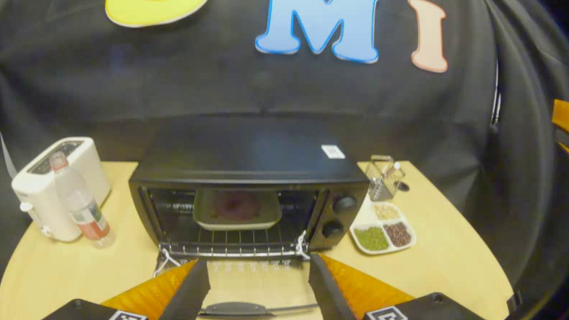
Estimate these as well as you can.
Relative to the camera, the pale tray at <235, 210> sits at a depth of 38.3 cm.
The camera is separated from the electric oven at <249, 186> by 29.3 cm.
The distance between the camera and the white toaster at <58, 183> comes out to 23.9 cm.
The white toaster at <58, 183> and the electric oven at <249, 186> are 32.7 cm apart.
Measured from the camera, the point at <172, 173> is 28.5 cm away.
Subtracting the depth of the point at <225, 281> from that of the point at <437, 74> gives 29.7 cm.
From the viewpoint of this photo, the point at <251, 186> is 29.4 cm away.
